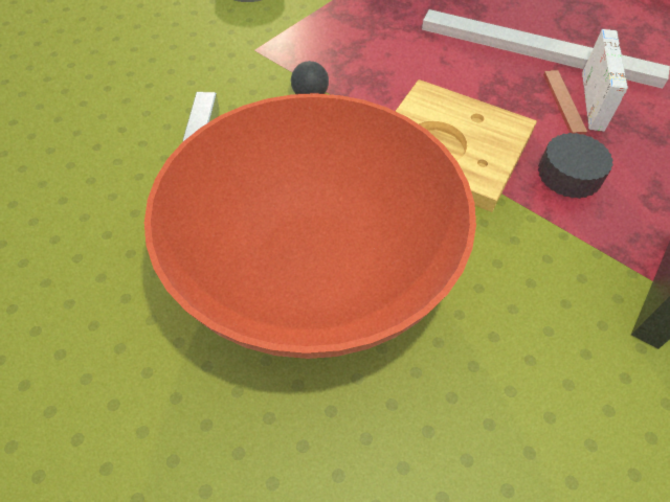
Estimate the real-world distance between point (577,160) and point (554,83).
0.092 m.
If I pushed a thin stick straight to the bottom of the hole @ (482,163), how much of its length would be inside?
0.003 m.
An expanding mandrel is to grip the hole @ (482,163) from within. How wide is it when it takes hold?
0.007 m.
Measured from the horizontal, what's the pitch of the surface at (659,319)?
90 deg.
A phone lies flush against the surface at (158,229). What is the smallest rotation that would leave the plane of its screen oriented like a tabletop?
76 deg.
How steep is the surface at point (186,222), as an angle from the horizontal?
57 deg.
